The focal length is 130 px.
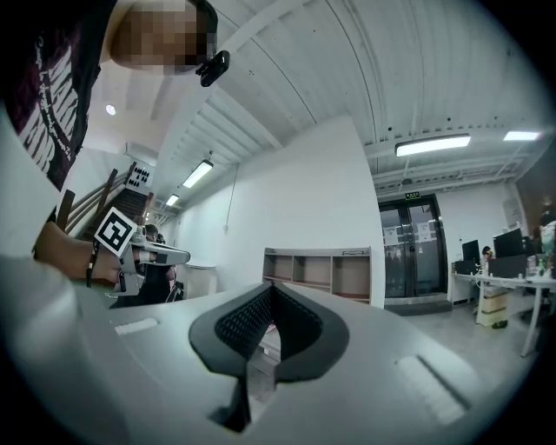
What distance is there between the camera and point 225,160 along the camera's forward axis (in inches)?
88.97

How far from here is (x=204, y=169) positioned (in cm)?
194.2

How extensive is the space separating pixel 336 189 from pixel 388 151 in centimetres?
131.5

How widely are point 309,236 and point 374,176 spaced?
204.7cm

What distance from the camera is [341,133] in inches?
46.00

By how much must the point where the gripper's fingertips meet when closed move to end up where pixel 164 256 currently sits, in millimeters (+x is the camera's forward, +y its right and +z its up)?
(98, -212, -20)

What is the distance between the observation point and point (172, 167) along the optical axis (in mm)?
2363

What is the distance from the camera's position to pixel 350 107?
1138 millimetres

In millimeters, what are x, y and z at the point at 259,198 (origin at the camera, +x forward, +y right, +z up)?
(1663, -226, 267)

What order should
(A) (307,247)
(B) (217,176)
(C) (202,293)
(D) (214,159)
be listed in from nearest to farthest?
1. (A) (307,247)
2. (C) (202,293)
3. (D) (214,159)
4. (B) (217,176)

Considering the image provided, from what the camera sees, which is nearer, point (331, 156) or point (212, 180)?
point (331, 156)

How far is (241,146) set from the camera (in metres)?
1.951

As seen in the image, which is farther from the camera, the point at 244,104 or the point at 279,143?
the point at 279,143

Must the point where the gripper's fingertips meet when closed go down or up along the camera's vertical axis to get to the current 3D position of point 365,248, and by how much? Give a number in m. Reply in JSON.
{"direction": "down", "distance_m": 0.150}

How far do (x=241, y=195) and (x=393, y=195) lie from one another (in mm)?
3415

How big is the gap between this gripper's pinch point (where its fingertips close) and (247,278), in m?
1.495

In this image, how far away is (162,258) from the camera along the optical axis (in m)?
0.202

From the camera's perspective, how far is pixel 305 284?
0.888 m

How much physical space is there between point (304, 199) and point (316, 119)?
3.627 feet

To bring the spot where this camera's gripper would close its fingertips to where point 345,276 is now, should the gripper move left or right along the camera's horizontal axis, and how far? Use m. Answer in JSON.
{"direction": "right", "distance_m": 0.503}

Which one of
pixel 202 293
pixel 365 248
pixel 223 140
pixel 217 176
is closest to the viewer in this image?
pixel 365 248

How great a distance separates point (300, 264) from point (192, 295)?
1378mm

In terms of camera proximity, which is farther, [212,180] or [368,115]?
[212,180]

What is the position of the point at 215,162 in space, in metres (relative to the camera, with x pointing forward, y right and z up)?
(2.298, -1.203, 1.114)

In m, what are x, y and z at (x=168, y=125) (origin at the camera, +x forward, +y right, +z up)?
(1.167, -1.373, 1.194)

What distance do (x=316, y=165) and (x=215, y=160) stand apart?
1.940 meters

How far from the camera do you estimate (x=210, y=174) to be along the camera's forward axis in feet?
8.790
